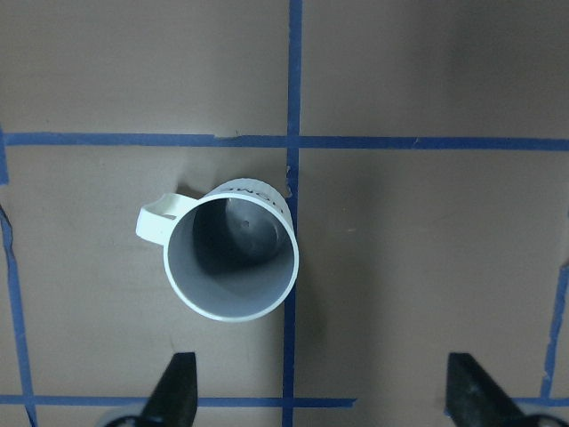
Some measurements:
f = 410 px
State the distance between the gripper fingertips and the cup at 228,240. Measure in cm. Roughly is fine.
20 cm
